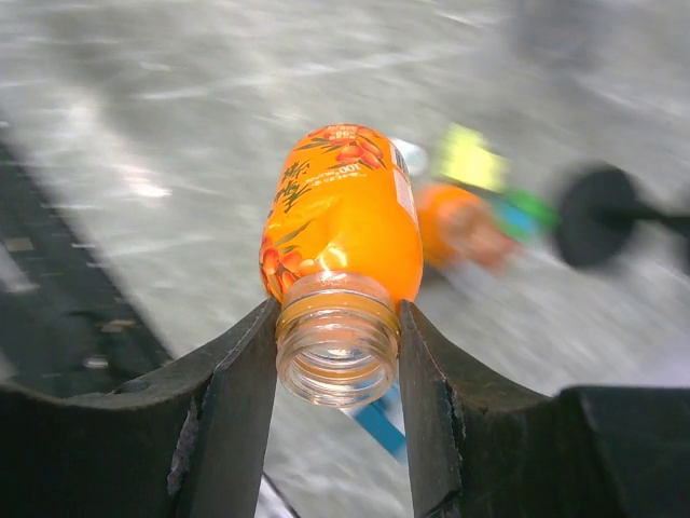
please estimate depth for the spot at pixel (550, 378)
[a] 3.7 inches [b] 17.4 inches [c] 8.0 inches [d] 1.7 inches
[b] 17.4 inches
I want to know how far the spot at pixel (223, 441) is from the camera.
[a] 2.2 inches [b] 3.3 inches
[b] 3.3 inches
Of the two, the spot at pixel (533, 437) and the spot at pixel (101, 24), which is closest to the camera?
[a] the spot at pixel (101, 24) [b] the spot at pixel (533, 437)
[b] the spot at pixel (533, 437)
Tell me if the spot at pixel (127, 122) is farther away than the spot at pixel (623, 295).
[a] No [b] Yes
[a] No
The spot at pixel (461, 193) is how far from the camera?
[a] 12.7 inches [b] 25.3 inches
[a] 12.7 inches
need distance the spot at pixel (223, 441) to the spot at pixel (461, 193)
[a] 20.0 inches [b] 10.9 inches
[b] 10.9 inches
